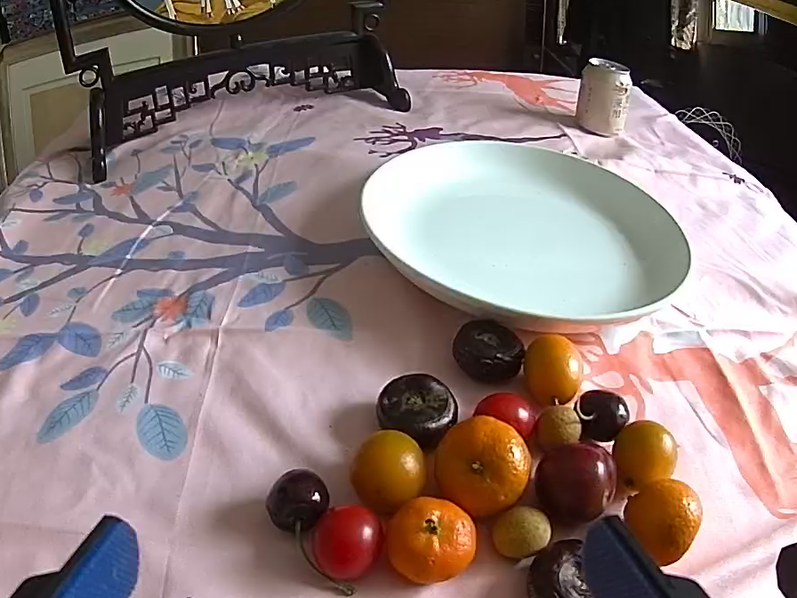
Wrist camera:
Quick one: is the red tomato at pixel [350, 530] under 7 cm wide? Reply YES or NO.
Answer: YES
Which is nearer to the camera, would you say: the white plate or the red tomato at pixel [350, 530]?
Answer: The red tomato is closer.
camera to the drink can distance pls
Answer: 56.3 cm.
